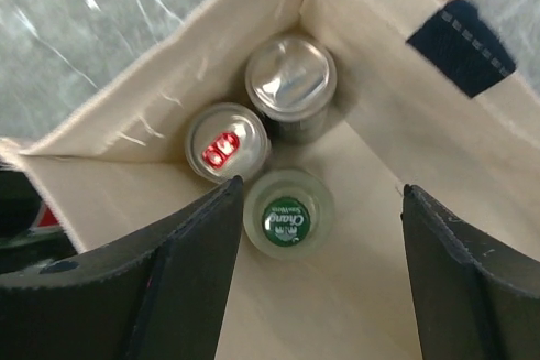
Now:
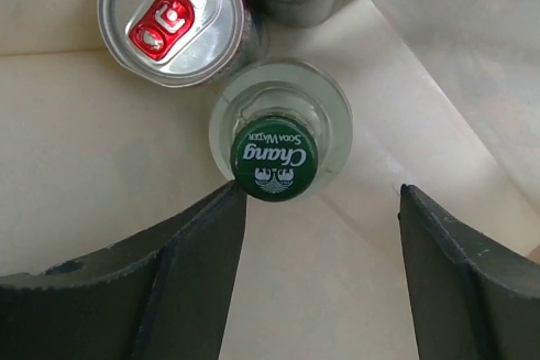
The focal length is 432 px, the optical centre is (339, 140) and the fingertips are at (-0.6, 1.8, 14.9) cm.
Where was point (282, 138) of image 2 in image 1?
[290, 209]
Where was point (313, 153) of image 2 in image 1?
[308, 217]
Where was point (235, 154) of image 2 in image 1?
[264, 219]
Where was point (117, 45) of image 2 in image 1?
[193, 160]
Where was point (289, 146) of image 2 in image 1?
[294, 214]
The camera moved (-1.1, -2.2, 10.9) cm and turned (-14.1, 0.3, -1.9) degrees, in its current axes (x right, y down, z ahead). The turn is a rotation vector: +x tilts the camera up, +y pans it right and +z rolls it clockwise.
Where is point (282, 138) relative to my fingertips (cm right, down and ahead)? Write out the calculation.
Match in image 1: (290, 209)
Lens distortion: small
Without the rotation = (290, 209) rotated by (14.1, -0.3, 1.9) degrees = (288, 100)
Parallax in y = 100 - 138 = -38 px
Pixels from centre = 100 - 140 = -40 px
Depth = (focal length * move down - pixels from centre * move ahead) / parallax = (432 * (-2.2) - (-40) * 10.9) / (-38) = (-950.4 - (-436)) / (-38) = -514.4 / (-38) = 13.5 cm
Right of the camera = (x - centre x) * depth / focal length = (282 - 339) * 13.5 / 432 = -1.8 cm
Down from the camera = (y - centre y) * depth / focal length = (138 - 140) * 13.5 / 432 = -0.1 cm
Offset = (right, down, depth) - fingertips = (-1.8, -0.1, 13.5) - (-0.6, 1.8, 14.9) = (-1.2, -1.9, -1.4) cm
Between the fingers? no
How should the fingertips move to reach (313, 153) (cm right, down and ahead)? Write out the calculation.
Match in image 1: (308, 217)
Lens distortion: small
Without the rotation = (308, 217) rotated by (14.1, -0.3, 1.9) degrees = (305, 109)
Parallax in y = 109 - 153 = -44 px
Pixels from centre = 109 - 140 = -31 px
Depth = (focal length * move down - pixels from centre * move ahead) / parallax = (432 * (-2.2) - (-31) * 10.9) / (-44) = (-950.4 - (-337.9)) / (-44) = -612.5 / (-44) = 13.9 cm
Right of the camera = (x - centre x) * depth / focal length = (313 - 339) * 13.9 / 432 = -0.8 cm
Down from the camera = (y - centre y) * depth / focal length = (153 - 140) * 13.9 / 432 = 0.4 cm
Offset = (right, down, depth) - fingertips = (-0.8, 0.4, 13.9) - (-0.6, 1.8, 14.9) = (-0.2, -1.4, -1.0) cm
Between the fingers? maybe
